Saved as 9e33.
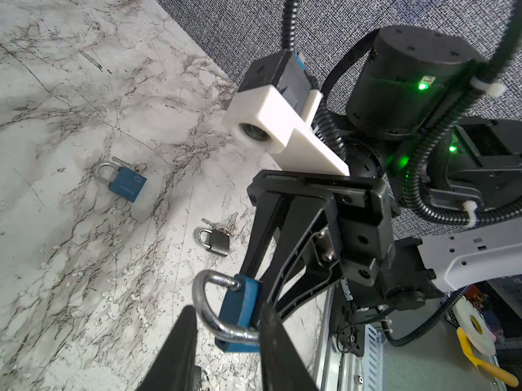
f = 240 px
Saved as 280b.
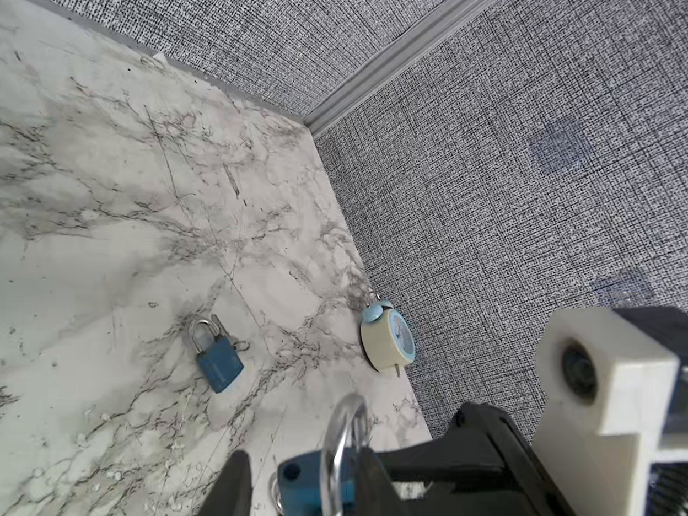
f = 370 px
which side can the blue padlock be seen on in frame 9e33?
left
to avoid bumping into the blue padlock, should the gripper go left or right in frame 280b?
right
